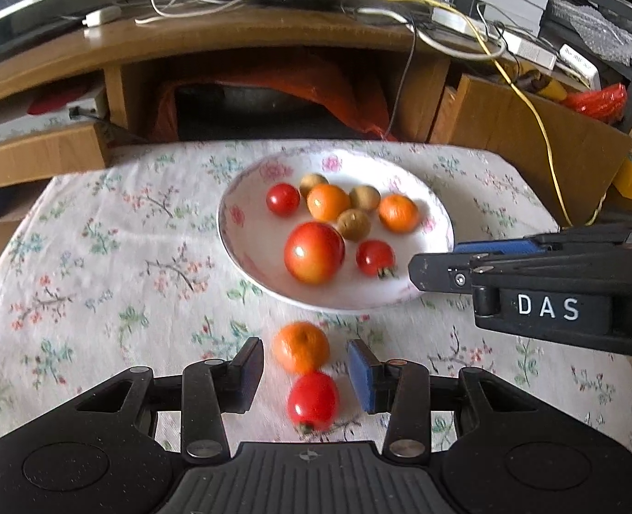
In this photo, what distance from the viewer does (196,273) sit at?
0.252 meters

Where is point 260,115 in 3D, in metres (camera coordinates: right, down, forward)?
(-0.076, -0.198, 0.449)

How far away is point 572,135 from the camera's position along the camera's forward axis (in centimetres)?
40.7

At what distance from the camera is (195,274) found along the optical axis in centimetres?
25.1

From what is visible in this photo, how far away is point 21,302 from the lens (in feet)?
0.658

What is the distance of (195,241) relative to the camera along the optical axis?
27.4 cm

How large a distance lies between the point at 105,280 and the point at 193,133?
0.255 m

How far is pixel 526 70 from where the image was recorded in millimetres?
362

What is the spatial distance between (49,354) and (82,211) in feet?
0.506

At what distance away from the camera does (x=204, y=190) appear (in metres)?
0.321

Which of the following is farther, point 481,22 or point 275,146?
point 481,22

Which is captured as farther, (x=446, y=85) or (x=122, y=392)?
(x=446, y=85)

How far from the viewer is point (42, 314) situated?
20.0 centimetres

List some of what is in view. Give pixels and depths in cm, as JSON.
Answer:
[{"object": "small tomato", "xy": [312, 400], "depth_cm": 17.7}, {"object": "big tomato", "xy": [315, 252], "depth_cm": 22.6}, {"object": "wooden box", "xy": [24, 159], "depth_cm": 28.6}, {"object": "white floral plate", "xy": [254, 274], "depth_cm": 22.3}, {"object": "orange bag", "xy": [309, 90], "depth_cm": 40.6}]

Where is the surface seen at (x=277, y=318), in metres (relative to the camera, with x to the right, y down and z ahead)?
(-0.027, 0.042, 0.236)

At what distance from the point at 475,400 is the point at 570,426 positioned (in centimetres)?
2.7

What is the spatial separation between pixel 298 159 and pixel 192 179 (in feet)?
0.365

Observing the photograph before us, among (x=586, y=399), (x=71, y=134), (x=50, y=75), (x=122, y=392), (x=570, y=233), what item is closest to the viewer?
(x=122, y=392)
